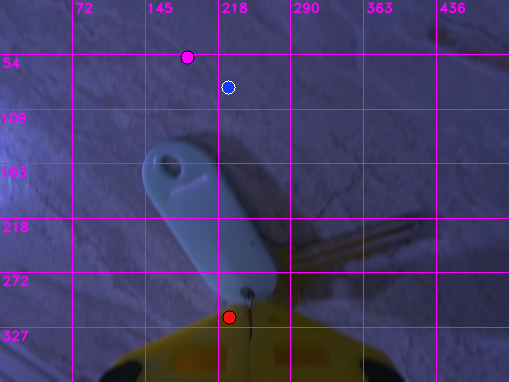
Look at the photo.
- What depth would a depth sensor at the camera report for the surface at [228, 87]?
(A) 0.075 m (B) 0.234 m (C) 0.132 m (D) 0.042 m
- A
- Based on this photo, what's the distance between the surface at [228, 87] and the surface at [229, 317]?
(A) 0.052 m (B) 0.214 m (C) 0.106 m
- A
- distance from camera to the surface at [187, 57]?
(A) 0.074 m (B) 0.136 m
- A
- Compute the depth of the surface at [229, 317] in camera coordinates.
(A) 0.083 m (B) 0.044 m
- A
